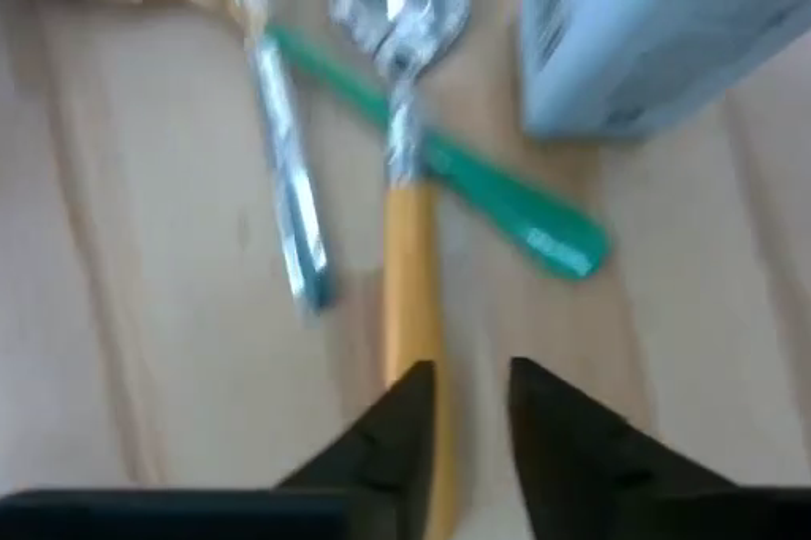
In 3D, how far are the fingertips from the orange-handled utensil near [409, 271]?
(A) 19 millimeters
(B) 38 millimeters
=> B
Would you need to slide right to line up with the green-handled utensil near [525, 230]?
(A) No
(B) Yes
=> B
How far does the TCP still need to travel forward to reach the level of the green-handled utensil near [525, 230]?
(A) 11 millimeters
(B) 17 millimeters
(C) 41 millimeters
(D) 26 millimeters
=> C
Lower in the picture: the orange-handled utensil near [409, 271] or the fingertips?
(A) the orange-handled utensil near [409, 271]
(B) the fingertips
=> B
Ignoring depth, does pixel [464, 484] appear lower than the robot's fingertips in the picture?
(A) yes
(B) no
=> A
